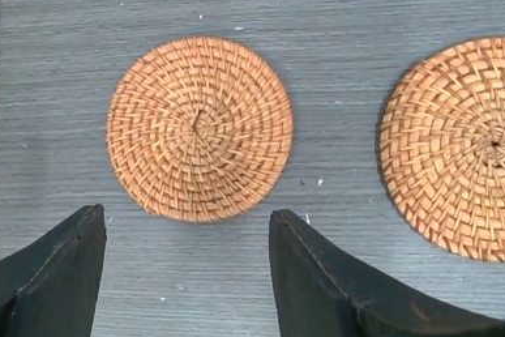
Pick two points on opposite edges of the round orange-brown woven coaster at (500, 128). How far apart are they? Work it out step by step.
Physical span ≈ 10.5 cm
Opposite edges: (498, 38), (498, 260)
Span in the image = 260 - 38 = 222 px
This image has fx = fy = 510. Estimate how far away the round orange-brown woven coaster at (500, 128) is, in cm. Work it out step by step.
Depth = focal length * physical span / span in the image = 510 * 10.5 / 222 = 24.1 cm
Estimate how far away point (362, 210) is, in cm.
25.7
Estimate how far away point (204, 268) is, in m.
0.270
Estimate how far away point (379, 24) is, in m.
0.258
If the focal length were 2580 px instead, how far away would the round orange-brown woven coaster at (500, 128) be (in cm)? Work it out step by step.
Depth = focal length * physical span / span in the image = 2580 * 10.5 / 222 = 122.0 cm
